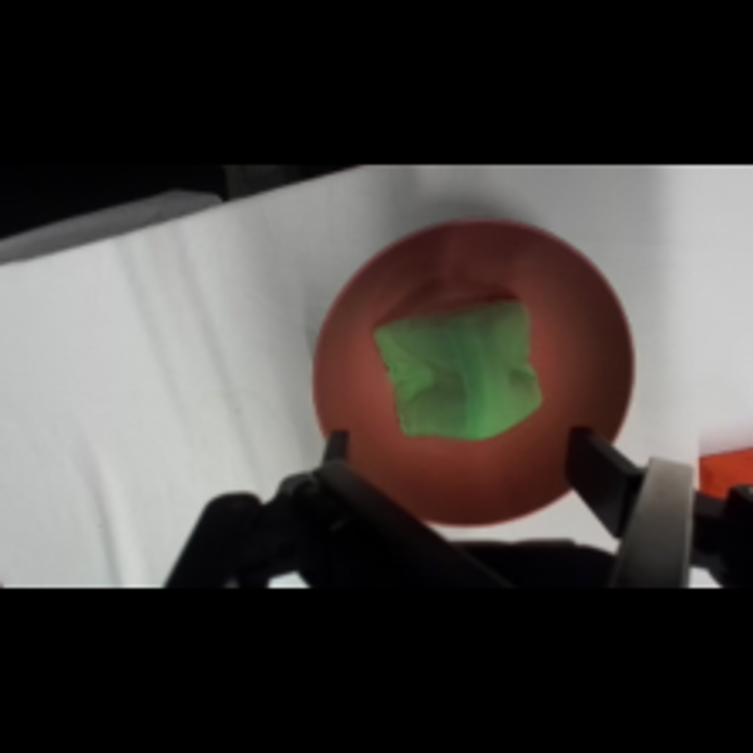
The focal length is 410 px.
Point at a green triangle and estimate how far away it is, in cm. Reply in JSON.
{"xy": [458, 368], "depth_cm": 24.1}
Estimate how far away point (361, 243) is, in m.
0.26
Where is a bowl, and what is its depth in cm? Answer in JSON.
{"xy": [344, 394], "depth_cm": 25.1}
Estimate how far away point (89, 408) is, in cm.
29.3
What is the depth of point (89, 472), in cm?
30.6
